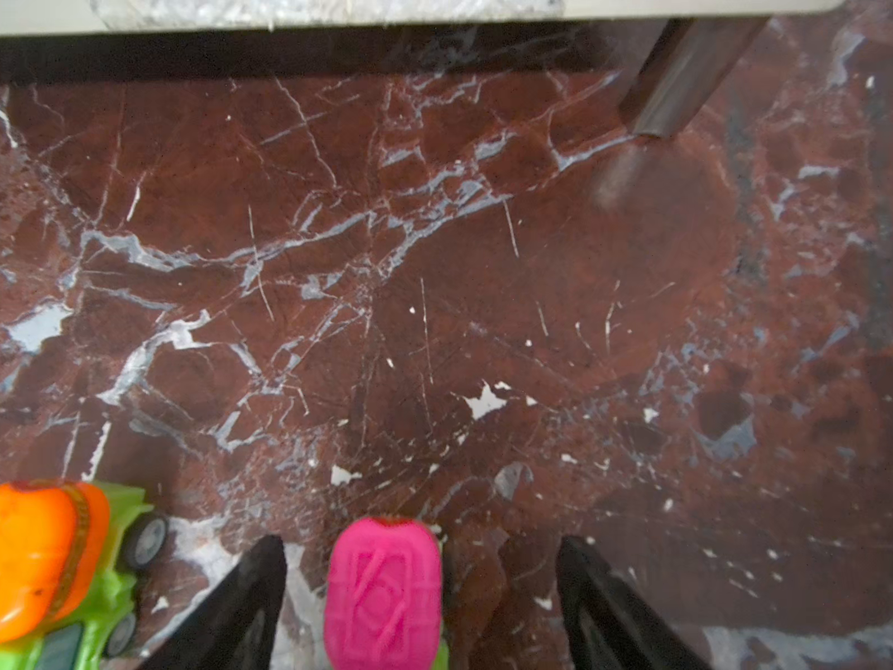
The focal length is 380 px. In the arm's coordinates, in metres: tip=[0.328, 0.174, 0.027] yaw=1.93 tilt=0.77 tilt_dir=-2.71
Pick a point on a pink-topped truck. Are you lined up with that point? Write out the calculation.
Pink-topped truck: pixel (384, 592)
Spot straight below the gripper: (411, 553)
Offset right in the image ≈ -0.005 m
Offset up in the image ≈ -0.005 m
Image right, in the arm's axes = (cos(yaw), sin(yaw)) = (cos(1.93), sin(1.93)) = (-0.352, 0.936)
Image up, in the arm's axes = (-sin(yaw), cos(yaw)) = (-0.936, -0.352)
Move = offset right * image right + offset up * image up = -0.005 * (-0.352, 0.936) + (-0.005) * (-0.936, -0.352) = (0.006, -0.003) m
Target = tip + move = (0.328, 0.174) + (0.006, -0.003) = (0.334, 0.171) m
Distance to move = sqrt(0.006^2 + (-0.003)^2) = 0.007 m
Lined up (within 0.02 m)? 0.007 < 0.02, so yes
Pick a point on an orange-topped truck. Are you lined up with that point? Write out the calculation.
Orange-topped truck: pixel (27, 568)
Spot straight below the gripper: (411, 553)
Offset right in the image ≈ -0.082 m
Offset up in the image ≈ 0.000 m
Image right, in the arm's axes = (cos(yaw), sin(yaw)) = (cos(1.93), sin(1.93)) = (-0.352, 0.936)
Image up, in the arm's axes = (-sin(yaw), cos(yaw)) = (-0.936, -0.352)
Move = offset right * image right + offset up * image up = -0.082 * (-0.352, 0.936) + 0.000 * (-0.936, -0.352) = (0.029, -0.077) m
Target = tip + move = (0.328, 0.174) + (0.029, -0.077) = (0.357, 0.097) m
Distance to move = sqrt(0.029^2 + (-0.077)^2) = 0.082 m
Lined up (within 0.02 m)? 0.082 >= 0.02, so no
